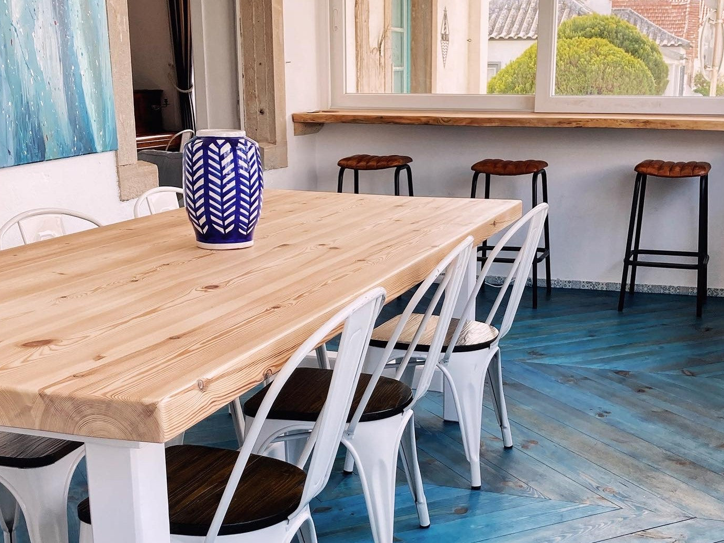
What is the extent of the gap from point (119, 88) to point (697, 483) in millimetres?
2622

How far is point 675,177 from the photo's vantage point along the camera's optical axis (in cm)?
437

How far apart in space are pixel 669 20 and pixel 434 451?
124 inches

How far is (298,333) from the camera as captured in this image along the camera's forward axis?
1.42 meters

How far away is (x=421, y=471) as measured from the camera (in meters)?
2.62

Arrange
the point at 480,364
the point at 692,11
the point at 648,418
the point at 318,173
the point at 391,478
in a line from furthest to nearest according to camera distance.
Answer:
the point at 318,173 > the point at 692,11 > the point at 648,418 > the point at 480,364 > the point at 391,478

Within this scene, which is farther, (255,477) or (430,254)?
(430,254)

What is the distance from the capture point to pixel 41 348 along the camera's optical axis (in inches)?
51.5

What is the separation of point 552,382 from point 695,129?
1805mm

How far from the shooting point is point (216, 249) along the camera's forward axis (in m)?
2.10

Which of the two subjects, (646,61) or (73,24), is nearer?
(73,24)

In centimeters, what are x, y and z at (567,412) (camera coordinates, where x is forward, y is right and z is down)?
(307, 74, 51)

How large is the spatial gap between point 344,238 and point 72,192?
1.55 meters

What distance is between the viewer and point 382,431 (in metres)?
1.86

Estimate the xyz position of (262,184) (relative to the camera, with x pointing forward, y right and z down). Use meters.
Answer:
(2.09, -0.24, -0.21)

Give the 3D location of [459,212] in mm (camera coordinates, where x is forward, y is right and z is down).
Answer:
(2682, 309, -186)

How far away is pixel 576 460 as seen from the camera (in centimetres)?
267

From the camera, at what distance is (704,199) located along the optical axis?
435 centimetres

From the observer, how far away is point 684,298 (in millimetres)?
4744

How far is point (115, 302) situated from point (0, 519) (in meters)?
0.69

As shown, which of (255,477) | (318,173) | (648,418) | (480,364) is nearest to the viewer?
(255,477)

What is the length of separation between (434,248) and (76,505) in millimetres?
1291
